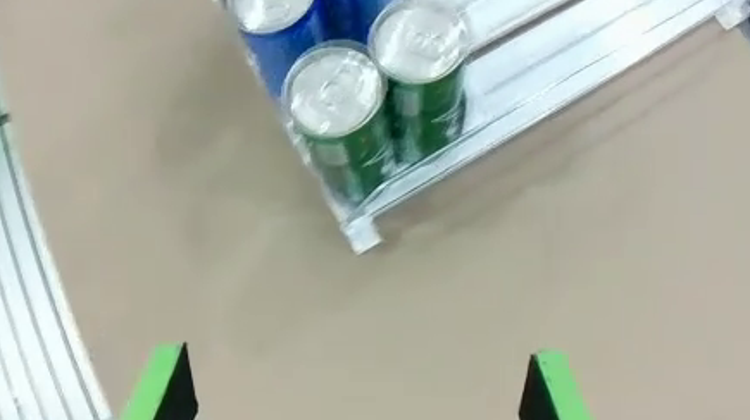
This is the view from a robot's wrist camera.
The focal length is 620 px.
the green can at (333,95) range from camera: 315 millimeters
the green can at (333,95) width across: 44 millimeters
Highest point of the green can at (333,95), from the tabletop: 143 millimeters
